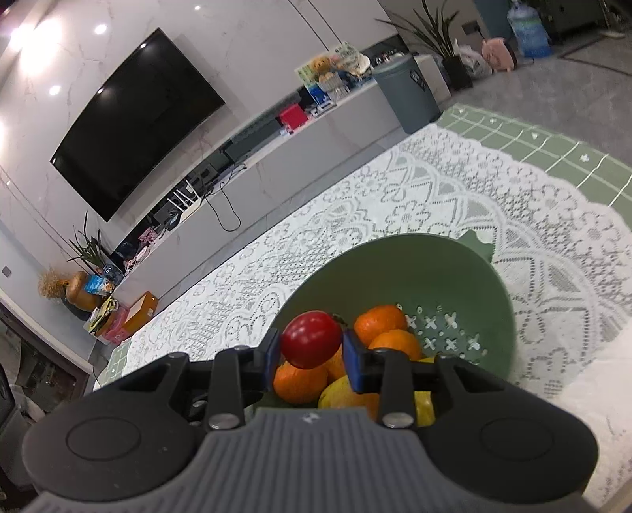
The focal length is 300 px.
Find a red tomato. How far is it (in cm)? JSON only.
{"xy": [312, 337], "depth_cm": 13.1}
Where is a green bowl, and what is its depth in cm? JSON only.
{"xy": [453, 298], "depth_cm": 22.9}
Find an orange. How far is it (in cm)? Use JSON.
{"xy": [385, 317], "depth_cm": 24.2}
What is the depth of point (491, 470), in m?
0.037
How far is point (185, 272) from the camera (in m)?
1.946
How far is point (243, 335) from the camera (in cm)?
41.1
